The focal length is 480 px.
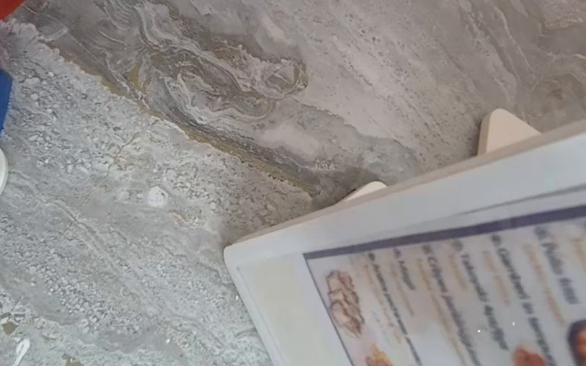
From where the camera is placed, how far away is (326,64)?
0.292 m

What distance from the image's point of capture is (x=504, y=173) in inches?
3.82

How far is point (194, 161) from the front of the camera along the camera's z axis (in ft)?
0.863

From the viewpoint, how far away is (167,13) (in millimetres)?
265

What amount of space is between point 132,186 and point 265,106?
8.3 cm

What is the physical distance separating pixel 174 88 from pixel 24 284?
4.48 inches

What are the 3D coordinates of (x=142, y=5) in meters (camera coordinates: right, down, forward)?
(-0.083, -0.093, 0.261)

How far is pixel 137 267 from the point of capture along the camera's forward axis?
250mm

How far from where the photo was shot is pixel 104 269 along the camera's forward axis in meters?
0.245

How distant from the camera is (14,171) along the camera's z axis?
0.776 feet

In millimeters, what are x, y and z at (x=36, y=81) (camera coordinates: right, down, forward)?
(-129, -49, 242)

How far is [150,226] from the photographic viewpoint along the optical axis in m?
0.254

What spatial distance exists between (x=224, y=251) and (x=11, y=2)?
156mm

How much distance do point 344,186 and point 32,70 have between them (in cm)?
17.7

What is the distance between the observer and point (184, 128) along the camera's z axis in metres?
0.263

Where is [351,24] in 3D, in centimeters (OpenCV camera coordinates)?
(3.7, -9.5, 30.0)

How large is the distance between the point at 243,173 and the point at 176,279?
0.062 meters
